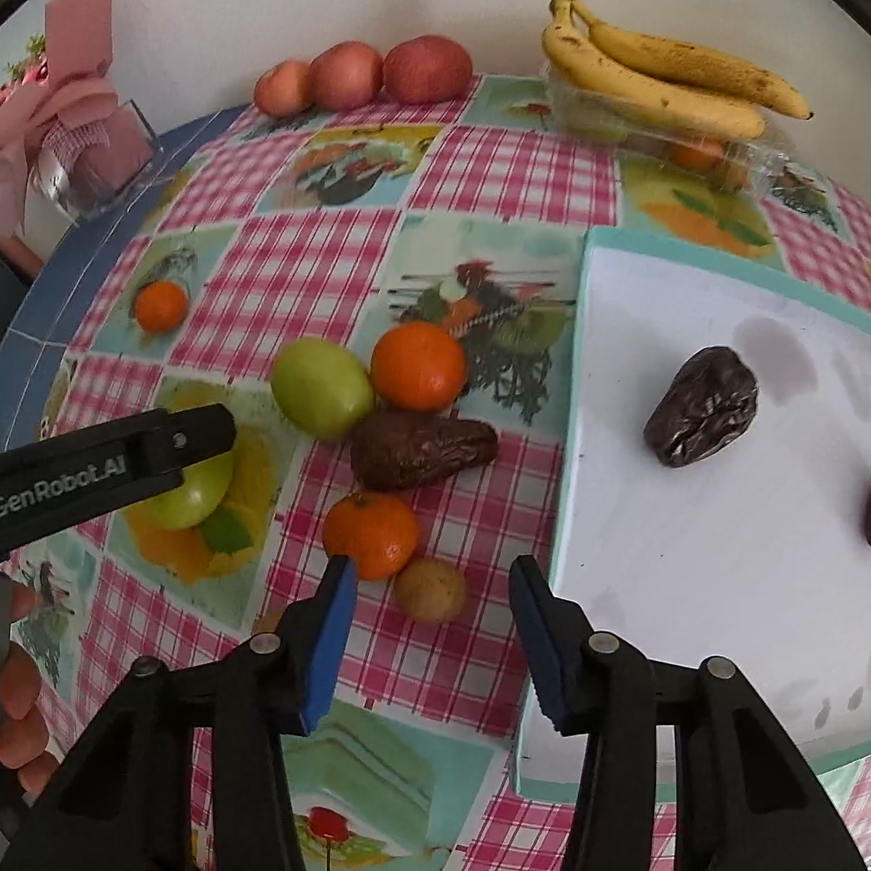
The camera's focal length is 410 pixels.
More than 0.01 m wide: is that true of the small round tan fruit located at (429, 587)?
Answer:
yes
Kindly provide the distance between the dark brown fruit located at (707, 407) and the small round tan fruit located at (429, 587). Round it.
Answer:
around 0.12 m
